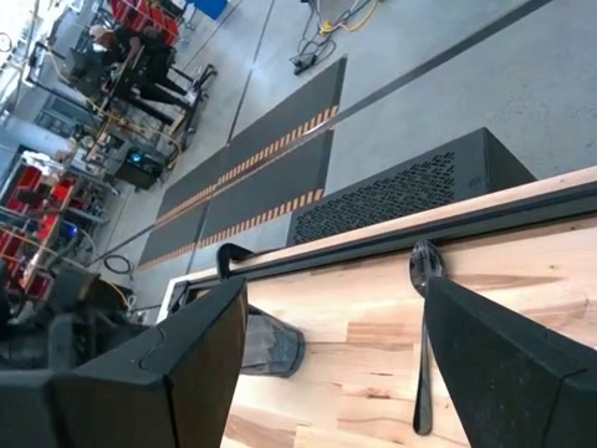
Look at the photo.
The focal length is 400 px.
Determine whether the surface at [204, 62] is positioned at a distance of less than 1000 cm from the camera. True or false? true
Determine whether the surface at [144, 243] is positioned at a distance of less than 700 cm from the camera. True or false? true
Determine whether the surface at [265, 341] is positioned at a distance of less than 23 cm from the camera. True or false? false
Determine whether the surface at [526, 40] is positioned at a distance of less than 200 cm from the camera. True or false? true
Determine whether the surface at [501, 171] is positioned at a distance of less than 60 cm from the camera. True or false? false
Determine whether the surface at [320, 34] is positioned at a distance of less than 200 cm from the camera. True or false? false
